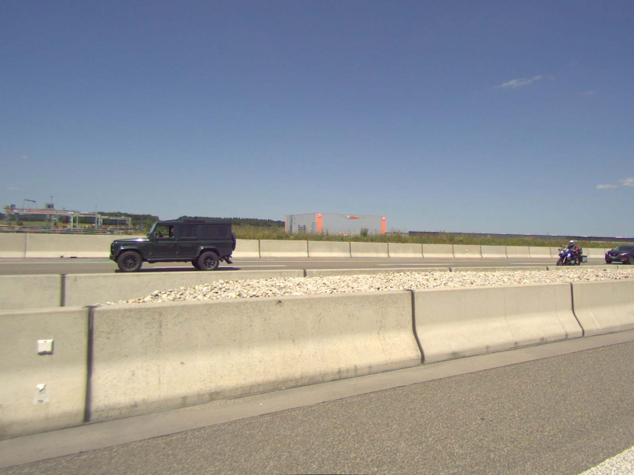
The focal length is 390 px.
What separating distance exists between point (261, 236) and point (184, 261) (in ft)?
10.7

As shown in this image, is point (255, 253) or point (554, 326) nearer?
point (554, 326)

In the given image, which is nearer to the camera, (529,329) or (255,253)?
(529,329)

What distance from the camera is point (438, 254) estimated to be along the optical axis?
32822 millimetres

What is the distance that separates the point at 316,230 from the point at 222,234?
1693cm

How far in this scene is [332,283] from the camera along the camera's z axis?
5831 mm

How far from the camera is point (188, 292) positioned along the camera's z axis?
556 centimetres

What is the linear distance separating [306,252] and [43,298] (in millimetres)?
21990

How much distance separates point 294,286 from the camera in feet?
18.1

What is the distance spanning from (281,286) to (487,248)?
34.5 m

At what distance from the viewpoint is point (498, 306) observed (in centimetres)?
569

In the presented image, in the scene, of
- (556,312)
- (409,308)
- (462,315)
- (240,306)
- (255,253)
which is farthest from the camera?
(255,253)

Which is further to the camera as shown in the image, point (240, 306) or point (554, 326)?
point (554, 326)

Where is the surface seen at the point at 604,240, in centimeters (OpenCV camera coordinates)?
(3900, 39, 5177)

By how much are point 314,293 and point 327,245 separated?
77.2 feet

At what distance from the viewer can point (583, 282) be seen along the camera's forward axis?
6764 mm

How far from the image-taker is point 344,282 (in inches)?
231

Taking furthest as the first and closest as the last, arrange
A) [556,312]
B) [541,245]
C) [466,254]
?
1. [541,245]
2. [466,254]
3. [556,312]

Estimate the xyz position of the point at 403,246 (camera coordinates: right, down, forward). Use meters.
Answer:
(6.99, 0.69, 31.27)

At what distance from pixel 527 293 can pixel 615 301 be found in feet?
8.79

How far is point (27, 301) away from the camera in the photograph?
5019 millimetres

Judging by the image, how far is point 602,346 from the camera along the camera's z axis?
214 inches

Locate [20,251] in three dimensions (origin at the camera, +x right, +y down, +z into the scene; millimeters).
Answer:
(-14507, 644, 19575)
